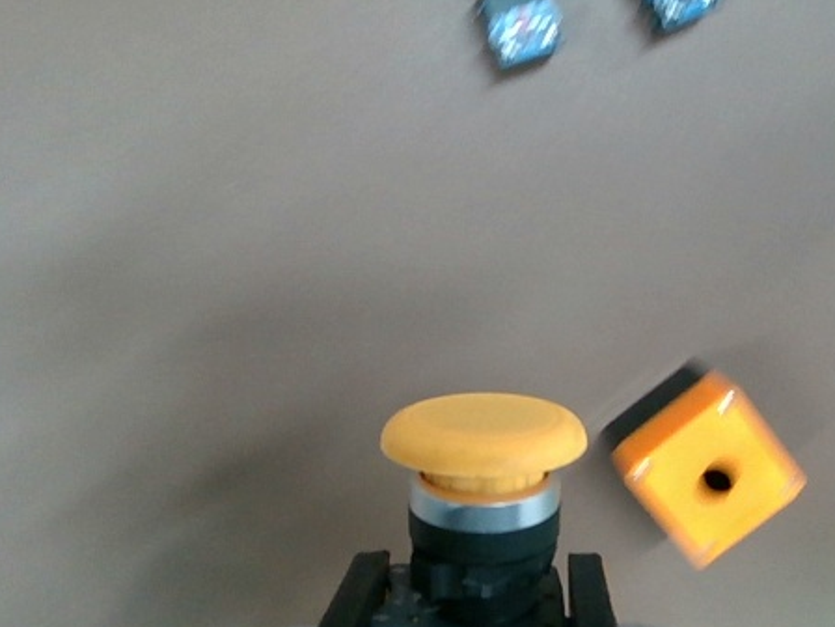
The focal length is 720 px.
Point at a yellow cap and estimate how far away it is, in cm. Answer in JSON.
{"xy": [476, 445], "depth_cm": 12.8}
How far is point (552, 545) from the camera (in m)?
0.140
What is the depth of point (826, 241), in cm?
43.8
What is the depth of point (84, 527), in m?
0.422
